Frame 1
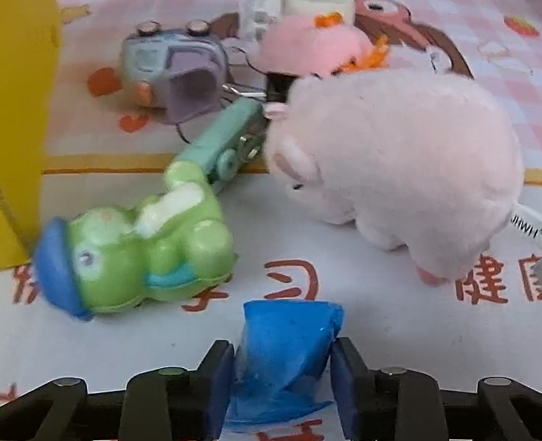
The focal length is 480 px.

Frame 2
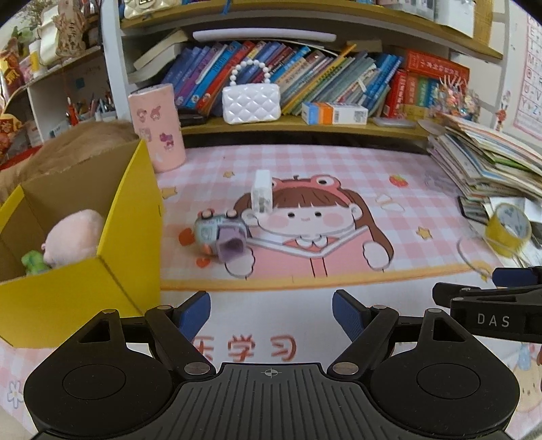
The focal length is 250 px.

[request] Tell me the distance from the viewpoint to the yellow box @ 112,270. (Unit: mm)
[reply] 144 mm
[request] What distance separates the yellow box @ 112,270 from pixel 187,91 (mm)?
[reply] 531 mm
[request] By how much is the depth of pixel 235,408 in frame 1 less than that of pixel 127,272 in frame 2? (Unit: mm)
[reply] 35 mm
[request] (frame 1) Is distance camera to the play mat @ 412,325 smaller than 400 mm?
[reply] Yep
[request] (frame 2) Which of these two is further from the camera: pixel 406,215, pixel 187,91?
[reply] Pixel 187,91
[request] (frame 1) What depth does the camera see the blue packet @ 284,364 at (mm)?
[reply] 138 mm
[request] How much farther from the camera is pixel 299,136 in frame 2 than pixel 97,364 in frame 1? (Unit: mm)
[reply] 379 mm
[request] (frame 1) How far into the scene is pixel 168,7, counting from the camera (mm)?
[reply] 359 mm
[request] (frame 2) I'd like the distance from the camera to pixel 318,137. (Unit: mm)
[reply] 560 mm
